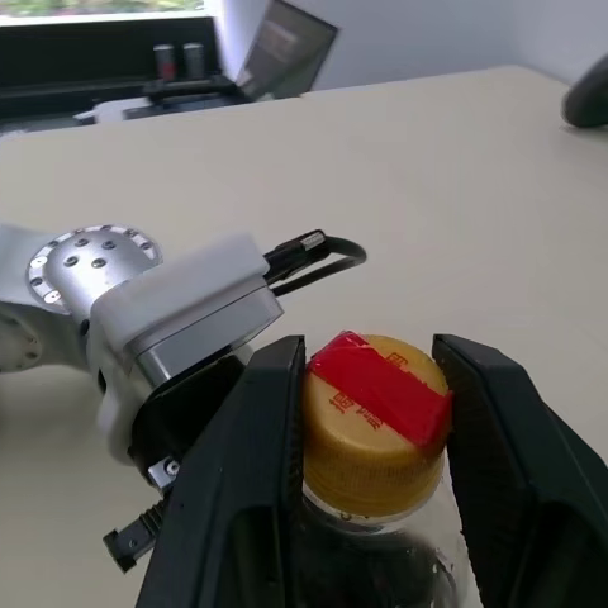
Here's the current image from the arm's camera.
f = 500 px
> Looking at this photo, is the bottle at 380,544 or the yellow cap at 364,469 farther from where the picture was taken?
The bottle
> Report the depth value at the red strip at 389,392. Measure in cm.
8.5 centimeters
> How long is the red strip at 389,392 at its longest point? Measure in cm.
2.5 centimeters
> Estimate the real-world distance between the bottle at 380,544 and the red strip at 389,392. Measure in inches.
1.5 inches
